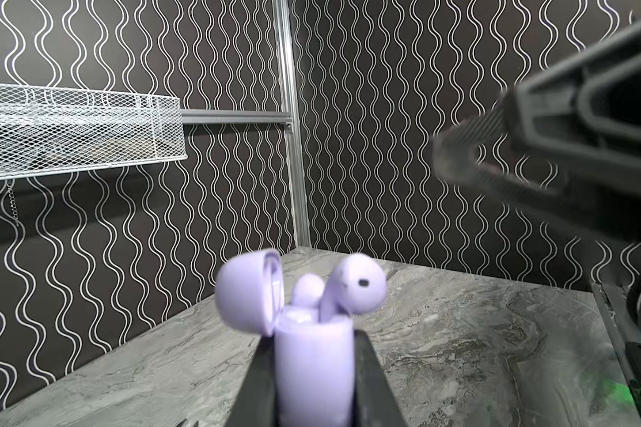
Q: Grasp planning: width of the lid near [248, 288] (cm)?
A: 1.9 centimeters
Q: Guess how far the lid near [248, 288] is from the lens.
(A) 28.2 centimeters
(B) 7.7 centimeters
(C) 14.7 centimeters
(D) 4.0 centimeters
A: (B) 7.7 centimeters
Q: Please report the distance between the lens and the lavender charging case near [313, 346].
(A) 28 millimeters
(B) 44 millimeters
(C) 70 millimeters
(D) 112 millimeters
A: (C) 70 millimeters
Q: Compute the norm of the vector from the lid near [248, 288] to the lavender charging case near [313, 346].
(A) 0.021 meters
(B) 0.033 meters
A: (A) 0.021 meters
